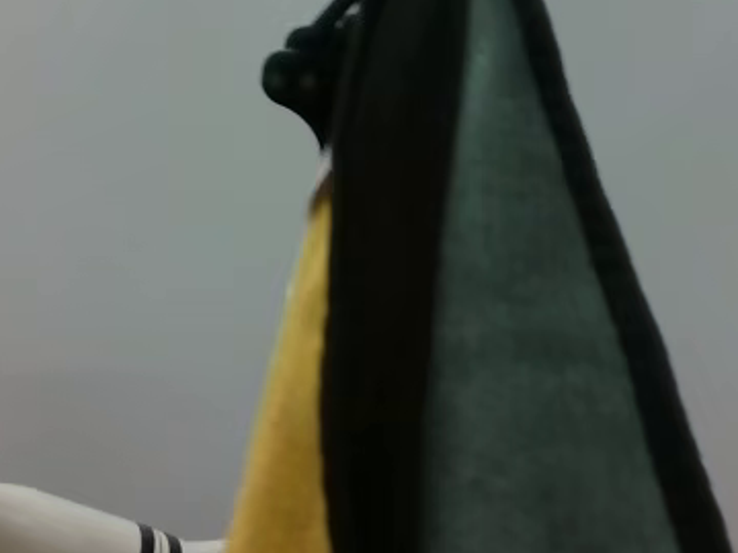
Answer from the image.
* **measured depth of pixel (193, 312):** 741 millimetres
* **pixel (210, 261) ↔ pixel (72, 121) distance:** 125 millimetres
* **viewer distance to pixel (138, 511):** 720 millimetres
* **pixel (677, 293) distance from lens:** 745 millimetres
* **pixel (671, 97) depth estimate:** 766 millimetres
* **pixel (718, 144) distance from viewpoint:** 761 millimetres
